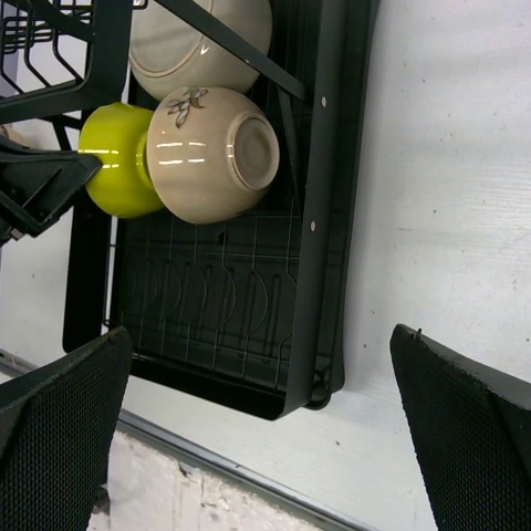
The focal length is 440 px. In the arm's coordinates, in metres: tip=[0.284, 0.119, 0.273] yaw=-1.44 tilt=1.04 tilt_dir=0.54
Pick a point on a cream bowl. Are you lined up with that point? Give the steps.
Cream bowl: pixel (210, 141)
Spot straight below the gripper: (437, 303)
Gap right in the image ~ -0.121 m
Gap up in the image ~ 0.120 m
Image right, in the arm's axes = (cos(yaw), sin(yaw)) = (cos(-1.44), sin(-1.44)) = (0.130, -0.991)
Image up, in the arm's axes = (-sin(yaw), cos(yaw)) = (0.991, 0.130)
Move = gap right * image right + gap up * image up = -0.121 * (0.130, -0.991) + 0.120 * (0.991, 0.130) = (0.103, 0.136) m
Target = tip + move = (0.284, 0.119) + (0.103, 0.136) = (0.387, 0.255) m
Length of the move = sqrt(0.103**2 + 0.136**2) = 0.171 m
Lined up (within 0.02 m)? 0.171 >= 0.02, so no
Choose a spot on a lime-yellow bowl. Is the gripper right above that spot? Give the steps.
Lime-yellow bowl: pixel (113, 135)
Spot straight below the gripper: (437, 303)
Gap right in the image ~ -0.234 m
Gap up in the image ~ 0.147 m
Image right, in the arm's axes = (cos(yaw), sin(yaw)) = (cos(-1.44), sin(-1.44)) = (0.130, -0.991)
Image up, in the arm's axes = (-sin(yaw), cos(yaw)) = (0.991, 0.130)
Move = gap right * image right + gap up * image up = -0.234 * (0.130, -0.991) + 0.147 * (0.991, 0.130) = (0.115, 0.251) m
Target = tip + move = (0.284, 0.119) + (0.115, 0.251) = (0.399, 0.370) m
Length of the move = sqrt(0.115**2 + 0.251**2) = 0.276 m
Lined up (within 0.02 m)? 0.276 >= 0.02, so no
